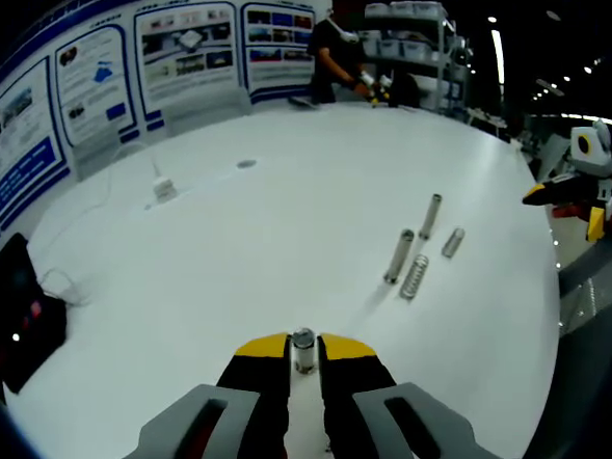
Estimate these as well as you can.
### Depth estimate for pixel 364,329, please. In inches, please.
Maybe 6.4 inches.

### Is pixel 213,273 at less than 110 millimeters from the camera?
nope

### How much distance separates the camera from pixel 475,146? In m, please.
0.645 meters.

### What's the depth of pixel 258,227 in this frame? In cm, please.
Close to 26.4 centimeters.

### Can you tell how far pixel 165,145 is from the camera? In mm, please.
It's about 637 millimeters away.

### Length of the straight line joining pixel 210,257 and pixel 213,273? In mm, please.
Estimated: 26 millimeters.

